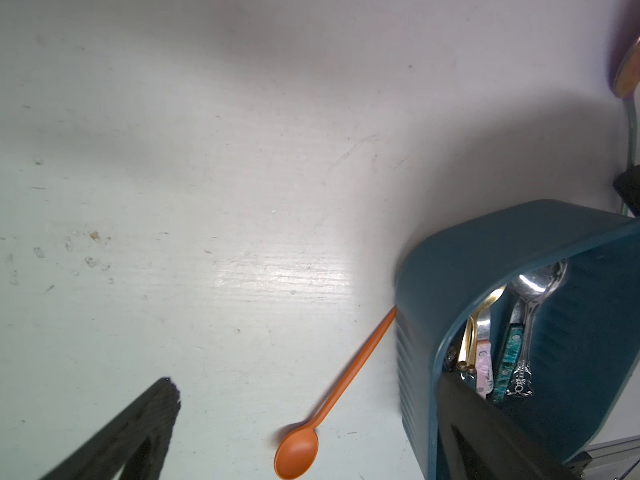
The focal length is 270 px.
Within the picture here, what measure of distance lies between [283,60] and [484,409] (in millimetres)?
145

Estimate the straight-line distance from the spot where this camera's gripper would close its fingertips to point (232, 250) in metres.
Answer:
0.089

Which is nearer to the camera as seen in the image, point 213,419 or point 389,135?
point 389,135

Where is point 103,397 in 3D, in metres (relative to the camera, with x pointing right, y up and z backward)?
(-0.146, -0.099, -0.176)

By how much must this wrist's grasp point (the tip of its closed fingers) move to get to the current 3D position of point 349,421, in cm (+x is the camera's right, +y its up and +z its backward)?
(3.0, -11.1, -16.3)

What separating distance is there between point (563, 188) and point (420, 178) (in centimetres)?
12.0

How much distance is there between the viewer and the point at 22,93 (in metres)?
0.104

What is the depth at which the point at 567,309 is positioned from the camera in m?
0.249

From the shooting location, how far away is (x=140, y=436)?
7.5 centimetres

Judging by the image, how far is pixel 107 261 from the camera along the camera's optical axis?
0.140 metres

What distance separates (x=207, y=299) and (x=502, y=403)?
1.051ft

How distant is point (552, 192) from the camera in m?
0.200

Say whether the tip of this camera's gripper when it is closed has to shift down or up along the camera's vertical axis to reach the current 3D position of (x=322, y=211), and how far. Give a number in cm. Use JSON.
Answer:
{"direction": "up", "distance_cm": 6.6}

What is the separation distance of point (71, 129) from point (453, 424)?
18.5 centimetres

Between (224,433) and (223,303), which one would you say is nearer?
(223,303)

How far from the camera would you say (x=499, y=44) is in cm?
14.6

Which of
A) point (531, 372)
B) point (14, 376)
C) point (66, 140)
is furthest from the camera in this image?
point (531, 372)

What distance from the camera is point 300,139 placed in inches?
5.48

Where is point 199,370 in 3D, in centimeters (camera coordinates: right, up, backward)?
(-8.5, -8.6, -18.8)

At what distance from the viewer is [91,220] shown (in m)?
0.130

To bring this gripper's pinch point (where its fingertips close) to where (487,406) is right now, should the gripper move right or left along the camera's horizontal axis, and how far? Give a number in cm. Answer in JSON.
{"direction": "right", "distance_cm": 5.0}

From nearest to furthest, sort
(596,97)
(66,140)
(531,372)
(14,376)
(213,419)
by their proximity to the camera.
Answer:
(66,140), (14,376), (596,97), (213,419), (531,372)

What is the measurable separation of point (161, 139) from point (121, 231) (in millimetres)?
51

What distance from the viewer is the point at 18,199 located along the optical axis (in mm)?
118

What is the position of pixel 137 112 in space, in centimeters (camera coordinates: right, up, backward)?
(-8.2, 5.4, -11.7)

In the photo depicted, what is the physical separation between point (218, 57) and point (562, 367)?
36.4 cm

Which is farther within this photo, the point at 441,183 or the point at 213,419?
the point at 213,419
